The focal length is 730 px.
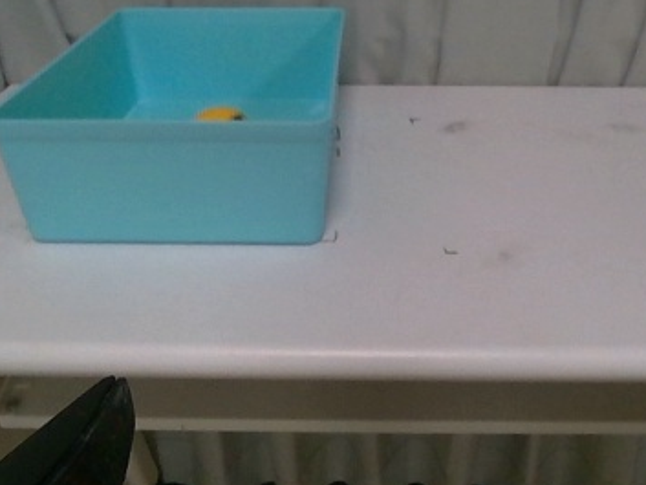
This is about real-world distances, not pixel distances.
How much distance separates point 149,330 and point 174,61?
1.237 feet

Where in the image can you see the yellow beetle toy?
(216, 114)

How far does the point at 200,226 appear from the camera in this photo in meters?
0.54

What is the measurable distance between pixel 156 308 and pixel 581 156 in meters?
0.40

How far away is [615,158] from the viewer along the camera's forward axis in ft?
2.15

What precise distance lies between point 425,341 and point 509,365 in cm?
5.4

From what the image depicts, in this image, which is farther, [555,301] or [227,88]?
[227,88]

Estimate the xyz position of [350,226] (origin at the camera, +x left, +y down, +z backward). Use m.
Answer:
(-0.022, -0.013, -0.566)

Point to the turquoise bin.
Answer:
(174,172)

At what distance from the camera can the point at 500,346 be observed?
17.90 inches

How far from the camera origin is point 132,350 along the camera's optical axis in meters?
0.46

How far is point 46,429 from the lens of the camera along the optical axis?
8.6 cm

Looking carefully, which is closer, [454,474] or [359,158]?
[359,158]

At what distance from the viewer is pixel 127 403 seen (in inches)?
4.12

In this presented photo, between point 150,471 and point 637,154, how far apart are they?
2.354 feet

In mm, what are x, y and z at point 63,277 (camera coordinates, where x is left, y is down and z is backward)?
(183, 24, -521)

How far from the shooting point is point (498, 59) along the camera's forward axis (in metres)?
0.75

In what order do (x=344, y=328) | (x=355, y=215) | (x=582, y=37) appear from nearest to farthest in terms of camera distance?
(x=344, y=328) → (x=355, y=215) → (x=582, y=37)

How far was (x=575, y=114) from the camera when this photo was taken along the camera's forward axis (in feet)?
2.43
